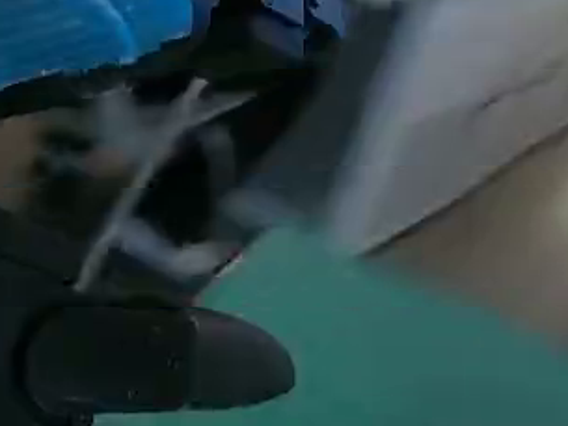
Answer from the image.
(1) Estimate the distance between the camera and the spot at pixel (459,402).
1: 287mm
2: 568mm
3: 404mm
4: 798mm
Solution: 3
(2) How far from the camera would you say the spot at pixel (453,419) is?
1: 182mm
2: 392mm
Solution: 2
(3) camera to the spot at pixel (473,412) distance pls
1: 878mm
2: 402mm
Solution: 2
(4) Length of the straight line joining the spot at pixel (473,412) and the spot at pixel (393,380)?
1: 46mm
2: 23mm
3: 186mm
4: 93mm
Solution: 1
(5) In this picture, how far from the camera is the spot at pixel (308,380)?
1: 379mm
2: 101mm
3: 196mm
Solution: 1
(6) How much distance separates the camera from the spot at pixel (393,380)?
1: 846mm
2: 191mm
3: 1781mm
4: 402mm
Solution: 4
